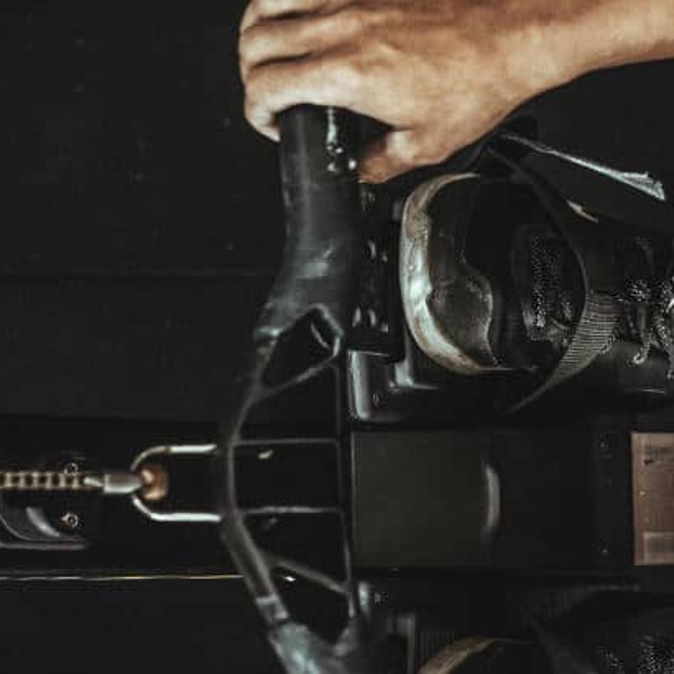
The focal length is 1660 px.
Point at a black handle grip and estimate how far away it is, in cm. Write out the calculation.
Pixel: (318, 224)
Edges: (321, 107), (326, 337)
Span in the image = sqrt((326 - 321)^2 + (337 - 107)^2) = 230 px
Physical span ≈ 11.3 cm
Depth = focal length * physical span / span in the image = 1660 * 11.3 / 230 = 81.6 cm
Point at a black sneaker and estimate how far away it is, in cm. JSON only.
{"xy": [544, 288], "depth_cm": 98.9}
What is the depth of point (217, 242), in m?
1.183
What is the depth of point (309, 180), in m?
0.821
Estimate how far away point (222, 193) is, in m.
1.184
